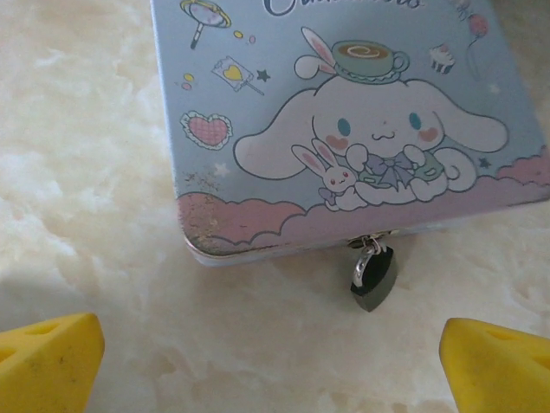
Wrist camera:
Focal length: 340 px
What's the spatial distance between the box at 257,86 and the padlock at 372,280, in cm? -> about 11.4 cm
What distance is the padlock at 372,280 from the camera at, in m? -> about 0.181 m
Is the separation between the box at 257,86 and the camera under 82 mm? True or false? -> false
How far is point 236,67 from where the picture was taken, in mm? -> about 141 mm
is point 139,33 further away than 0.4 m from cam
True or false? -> false
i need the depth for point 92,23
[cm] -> about 21.7 cm
